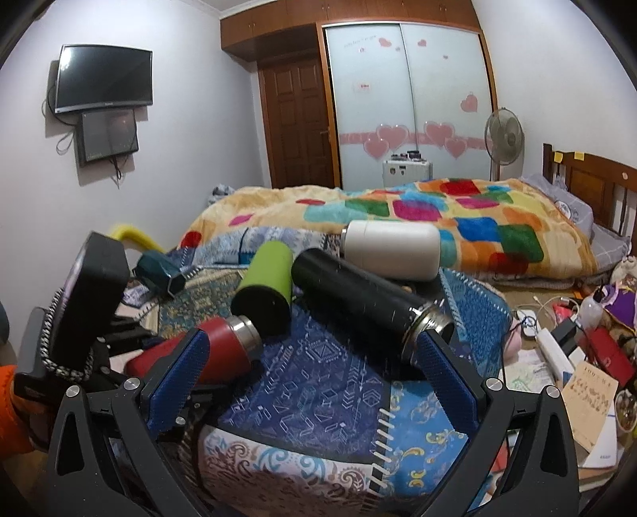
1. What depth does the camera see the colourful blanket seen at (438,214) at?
28.1 inches.
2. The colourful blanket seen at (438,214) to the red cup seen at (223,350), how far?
29.7 inches.
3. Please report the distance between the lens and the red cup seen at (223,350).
7.1 inches.
